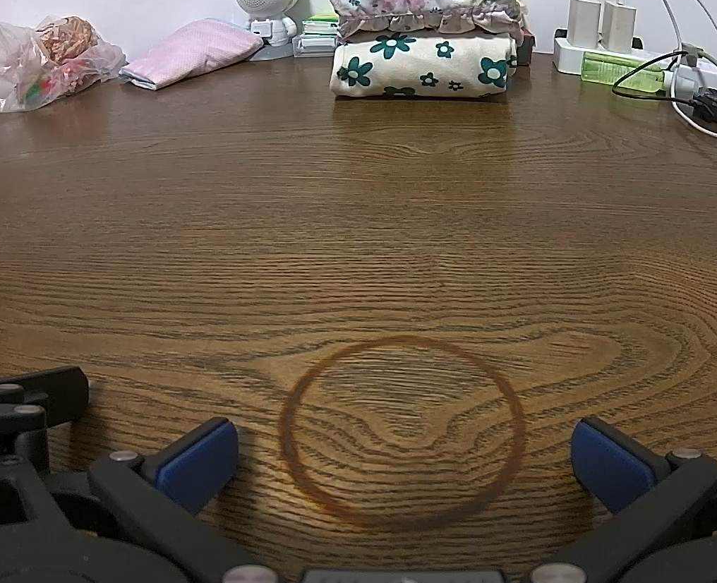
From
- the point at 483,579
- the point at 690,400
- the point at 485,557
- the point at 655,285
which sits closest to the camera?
the point at 483,579

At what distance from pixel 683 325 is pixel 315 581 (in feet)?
0.637

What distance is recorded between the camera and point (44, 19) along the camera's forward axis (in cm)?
65.5

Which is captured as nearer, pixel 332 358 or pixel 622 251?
pixel 332 358

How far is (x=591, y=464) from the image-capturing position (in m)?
0.118

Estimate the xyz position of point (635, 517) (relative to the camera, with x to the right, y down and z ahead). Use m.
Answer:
(0.040, 0.033, 0.064)

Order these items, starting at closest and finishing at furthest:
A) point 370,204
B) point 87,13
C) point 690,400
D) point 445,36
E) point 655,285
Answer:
point 690,400
point 655,285
point 370,204
point 445,36
point 87,13

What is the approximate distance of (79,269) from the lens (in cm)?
24.8

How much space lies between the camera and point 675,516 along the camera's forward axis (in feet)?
0.205

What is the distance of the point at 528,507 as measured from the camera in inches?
5.30

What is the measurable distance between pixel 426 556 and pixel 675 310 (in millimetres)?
151

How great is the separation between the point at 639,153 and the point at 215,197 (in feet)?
0.947

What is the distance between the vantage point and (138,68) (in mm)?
560

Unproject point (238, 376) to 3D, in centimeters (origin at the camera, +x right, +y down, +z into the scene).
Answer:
(-4.3, 3.0, 18.4)

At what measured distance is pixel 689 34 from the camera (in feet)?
1.723

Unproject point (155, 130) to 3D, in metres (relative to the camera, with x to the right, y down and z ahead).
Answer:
(-0.176, -0.137, 0.413)

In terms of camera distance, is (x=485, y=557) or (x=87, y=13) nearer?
(x=485, y=557)

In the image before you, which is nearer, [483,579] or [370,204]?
[483,579]

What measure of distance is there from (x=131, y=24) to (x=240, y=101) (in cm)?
38.6

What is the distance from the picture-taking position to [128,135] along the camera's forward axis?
41.2cm

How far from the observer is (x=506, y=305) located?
0.206 metres

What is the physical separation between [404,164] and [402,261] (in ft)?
0.351

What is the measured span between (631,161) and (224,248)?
27.0 cm
